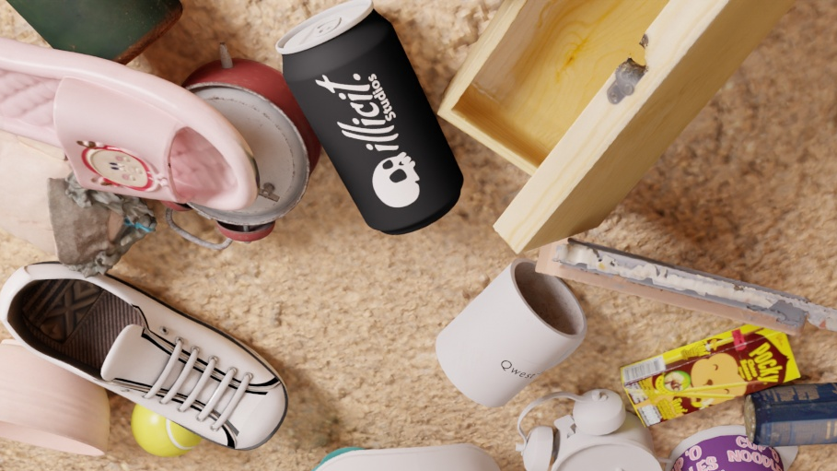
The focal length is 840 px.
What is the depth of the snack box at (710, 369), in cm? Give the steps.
Opposite edges: (628, 397), (790, 346)
Actual span ≈ 15.3 cm
Span in pixels = √((790 − 628)² + (397 − 346)²) = 170 px
Distance from the camera = focal length × actual span / span in pixels = 840 × 15.3 / 170 = 75.6 cm
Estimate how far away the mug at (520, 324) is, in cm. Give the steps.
Opposite edges: (457, 389), (566, 284)
Actual span ≈ 12.7 cm
Span in pixels = √((566 − 457)² + (389 − 284)²) = 151 px
Distance from the camera = focal length × actual span / span in pixels = 840 × 12.7 / 151 = 70.6 cm
